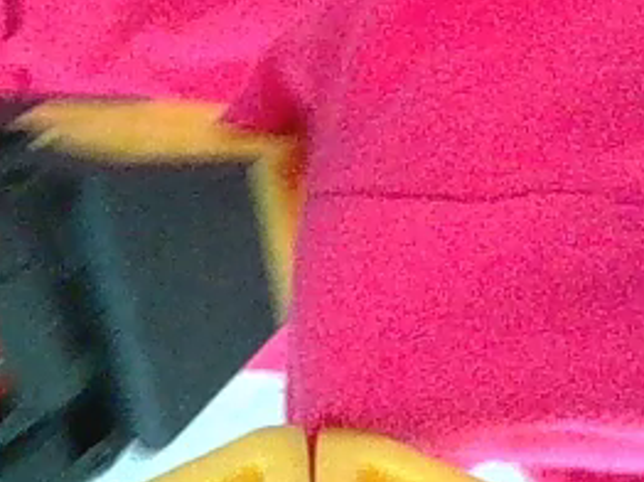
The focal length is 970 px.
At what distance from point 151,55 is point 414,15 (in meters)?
0.184

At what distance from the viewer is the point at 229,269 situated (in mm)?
180

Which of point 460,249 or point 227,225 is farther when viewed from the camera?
point 227,225

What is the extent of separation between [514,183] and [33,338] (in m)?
0.071

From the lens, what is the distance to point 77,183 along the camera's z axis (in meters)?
0.156

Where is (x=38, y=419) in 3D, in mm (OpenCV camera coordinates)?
(-41, 26, 143)

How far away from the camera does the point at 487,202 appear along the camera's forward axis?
132mm

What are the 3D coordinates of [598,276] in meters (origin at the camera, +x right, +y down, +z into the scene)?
(0.037, 0.004, 0.131)

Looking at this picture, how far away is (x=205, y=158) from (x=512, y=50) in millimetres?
59

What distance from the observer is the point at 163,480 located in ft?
0.267

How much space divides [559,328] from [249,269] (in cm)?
7.0

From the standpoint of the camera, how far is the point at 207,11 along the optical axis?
0.292m

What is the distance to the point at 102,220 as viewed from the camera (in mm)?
158

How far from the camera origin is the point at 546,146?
0.135m

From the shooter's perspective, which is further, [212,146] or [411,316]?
[212,146]

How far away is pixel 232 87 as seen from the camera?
0.296 m

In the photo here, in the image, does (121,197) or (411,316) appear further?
(121,197)

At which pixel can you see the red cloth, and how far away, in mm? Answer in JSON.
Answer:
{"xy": [505, 286], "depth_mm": 129}
